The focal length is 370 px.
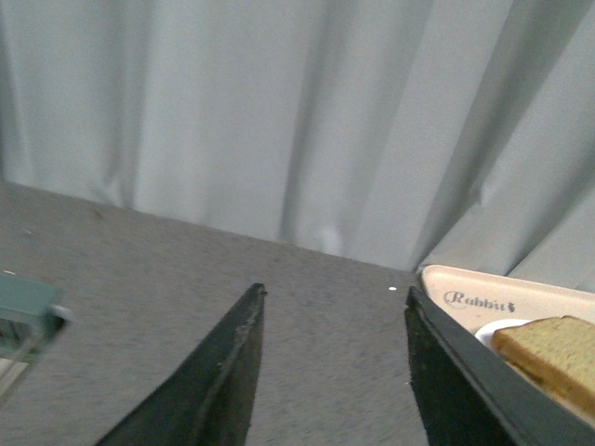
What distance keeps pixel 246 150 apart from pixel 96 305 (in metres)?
0.24

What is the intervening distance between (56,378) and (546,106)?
0.56m

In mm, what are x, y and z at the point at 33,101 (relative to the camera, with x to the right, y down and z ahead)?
(-310, -149, 432)

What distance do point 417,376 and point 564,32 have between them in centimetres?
43.5

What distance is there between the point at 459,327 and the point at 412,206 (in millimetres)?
420

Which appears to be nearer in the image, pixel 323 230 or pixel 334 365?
pixel 334 365

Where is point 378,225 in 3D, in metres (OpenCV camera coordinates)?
(0.110, -0.004, 0.500)

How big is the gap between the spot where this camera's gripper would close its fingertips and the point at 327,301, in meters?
0.36

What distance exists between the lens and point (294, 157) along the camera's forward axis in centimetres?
46.9

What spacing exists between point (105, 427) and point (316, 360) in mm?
193

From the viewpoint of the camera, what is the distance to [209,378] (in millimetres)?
67

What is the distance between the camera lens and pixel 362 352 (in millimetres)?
394

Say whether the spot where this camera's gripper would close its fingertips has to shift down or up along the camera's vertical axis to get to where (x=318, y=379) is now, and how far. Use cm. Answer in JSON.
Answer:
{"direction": "down", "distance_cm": 12.5}

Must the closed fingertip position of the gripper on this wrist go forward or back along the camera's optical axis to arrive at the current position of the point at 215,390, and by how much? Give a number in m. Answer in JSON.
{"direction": "back", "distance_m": 0.038}

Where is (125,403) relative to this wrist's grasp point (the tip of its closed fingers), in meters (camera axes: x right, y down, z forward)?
(-0.153, 0.126, 0.207)

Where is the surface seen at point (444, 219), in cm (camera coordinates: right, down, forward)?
(19.8, -1.2, 49.8)

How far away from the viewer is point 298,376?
357 millimetres

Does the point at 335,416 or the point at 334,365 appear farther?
the point at 334,365

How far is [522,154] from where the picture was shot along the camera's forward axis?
0.43 metres

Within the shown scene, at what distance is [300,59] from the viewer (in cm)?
40.1

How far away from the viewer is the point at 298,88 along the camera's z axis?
1.370ft

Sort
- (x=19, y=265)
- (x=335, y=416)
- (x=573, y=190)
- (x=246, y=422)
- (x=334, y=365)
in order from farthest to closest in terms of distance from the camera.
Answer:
(x=573, y=190), (x=19, y=265), (x=334, y=365), (x=335, y=416), (x=246, y=422)

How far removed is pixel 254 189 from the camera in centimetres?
48.5

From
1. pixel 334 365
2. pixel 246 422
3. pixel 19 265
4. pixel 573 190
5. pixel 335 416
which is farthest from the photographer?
pixel 573 190

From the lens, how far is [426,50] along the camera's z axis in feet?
1.25

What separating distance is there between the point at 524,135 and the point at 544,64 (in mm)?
75

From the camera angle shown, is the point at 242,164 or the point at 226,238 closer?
the point at 242,164
